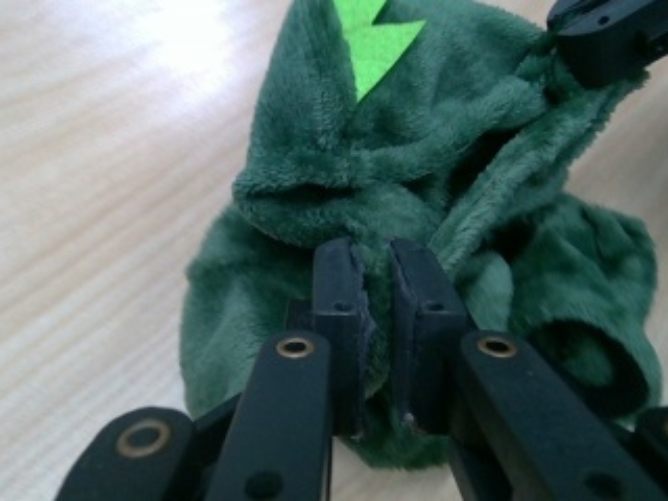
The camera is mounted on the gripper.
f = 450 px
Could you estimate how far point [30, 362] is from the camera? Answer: 15.9 cm.
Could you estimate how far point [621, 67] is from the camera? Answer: 13.3 cm.
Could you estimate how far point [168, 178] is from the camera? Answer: 20.3 cm.
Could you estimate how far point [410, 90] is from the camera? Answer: 11.7 cm.
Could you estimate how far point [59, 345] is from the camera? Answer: 16.3 cm.
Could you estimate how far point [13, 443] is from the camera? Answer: 14.6 cm.
